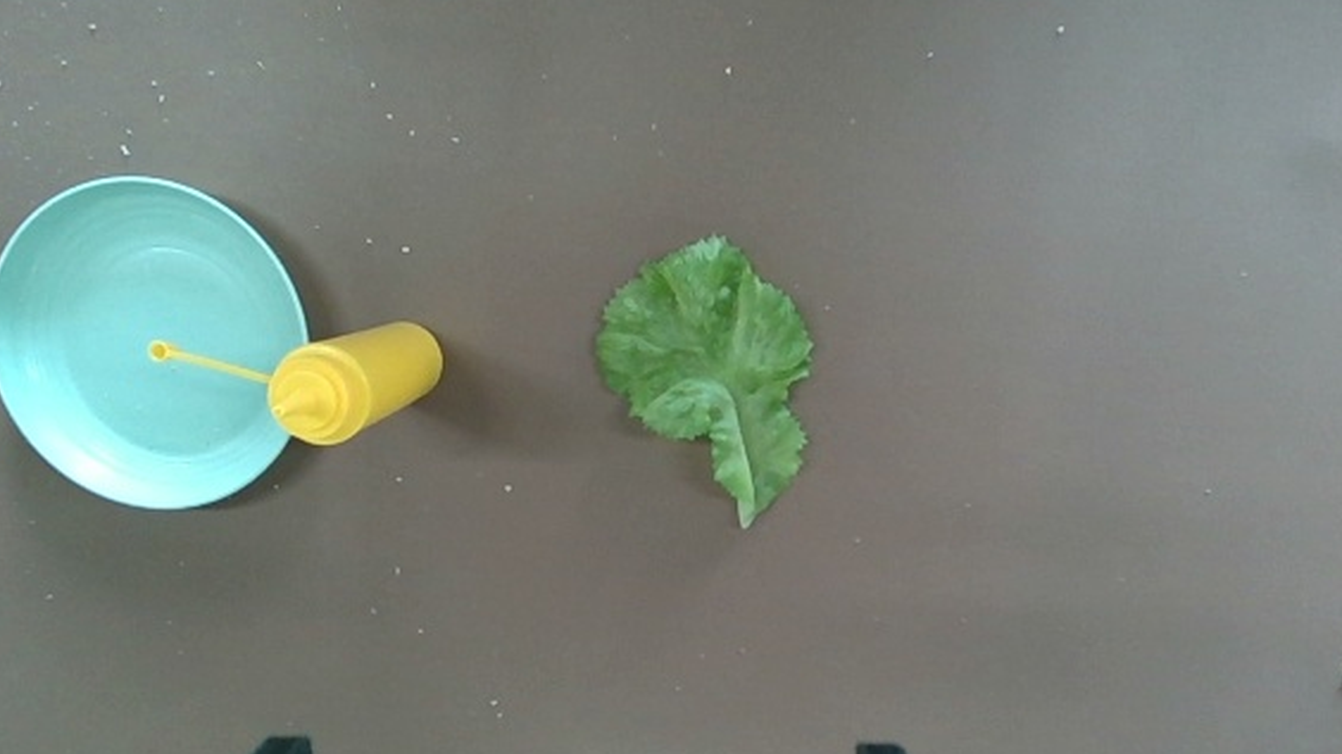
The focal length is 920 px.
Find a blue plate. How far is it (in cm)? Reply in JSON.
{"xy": [132, 260], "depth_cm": 55.4}
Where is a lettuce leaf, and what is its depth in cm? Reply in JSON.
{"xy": [703, 343], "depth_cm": 54.4}
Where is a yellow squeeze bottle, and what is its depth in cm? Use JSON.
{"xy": [331, 388], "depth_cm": 41.5}
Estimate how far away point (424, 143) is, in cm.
53.9
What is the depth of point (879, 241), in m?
0.537
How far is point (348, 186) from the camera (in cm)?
54.5
